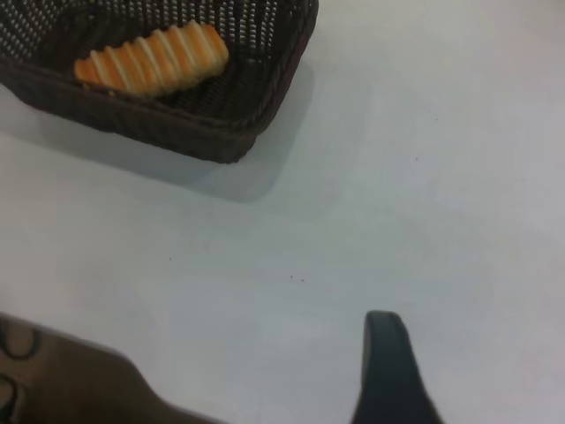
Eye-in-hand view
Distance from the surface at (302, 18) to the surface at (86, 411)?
Roughly 369 millimetres
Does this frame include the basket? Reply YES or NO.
YES
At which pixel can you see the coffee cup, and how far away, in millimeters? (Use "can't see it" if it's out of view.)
can't see it
